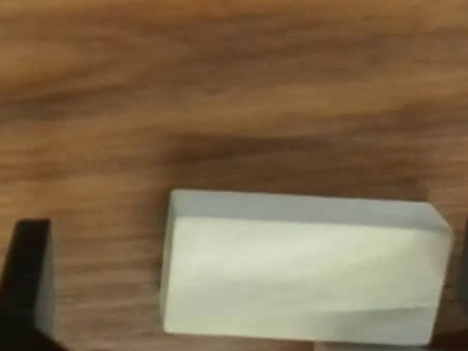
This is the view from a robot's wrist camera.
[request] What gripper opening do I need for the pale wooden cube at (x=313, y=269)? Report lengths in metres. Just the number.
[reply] 0.033
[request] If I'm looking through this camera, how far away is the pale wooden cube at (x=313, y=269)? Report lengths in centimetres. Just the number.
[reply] 16.4
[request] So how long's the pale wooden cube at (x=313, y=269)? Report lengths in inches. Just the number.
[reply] 2.4
